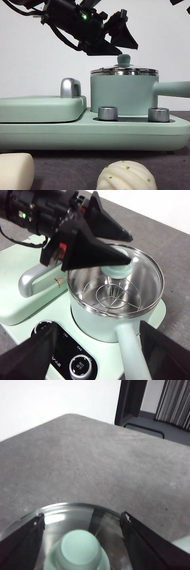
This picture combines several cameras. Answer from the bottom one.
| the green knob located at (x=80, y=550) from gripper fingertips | 2.1 centimeters. |
